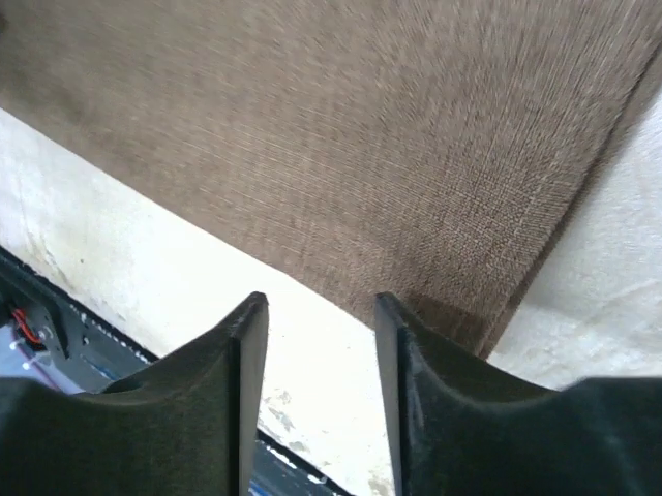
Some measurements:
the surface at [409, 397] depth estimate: 84 mm
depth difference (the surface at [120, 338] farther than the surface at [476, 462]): 299 mm
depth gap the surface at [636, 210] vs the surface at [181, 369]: 34 mm
